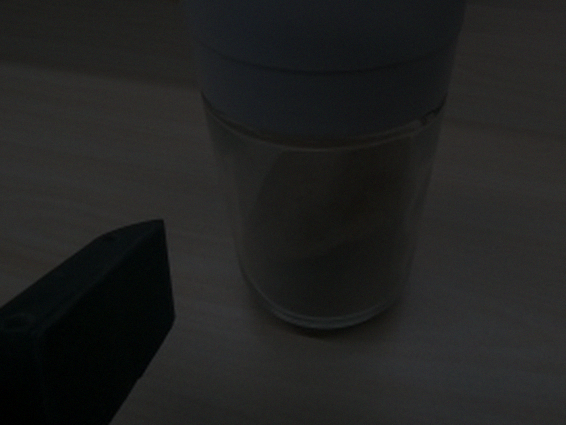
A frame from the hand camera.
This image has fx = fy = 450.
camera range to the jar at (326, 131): 8.9 centimeters
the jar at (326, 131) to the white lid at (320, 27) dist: 2.1 centimeters
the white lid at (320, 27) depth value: 7.5 centimeters
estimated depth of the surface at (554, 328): 14.3 centimeters
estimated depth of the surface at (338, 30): 7.5 centimeters
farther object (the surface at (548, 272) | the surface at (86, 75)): The surface at (86, 75)
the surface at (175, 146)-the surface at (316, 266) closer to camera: The surface at (316, 266)
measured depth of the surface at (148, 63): 30.1 centimeters
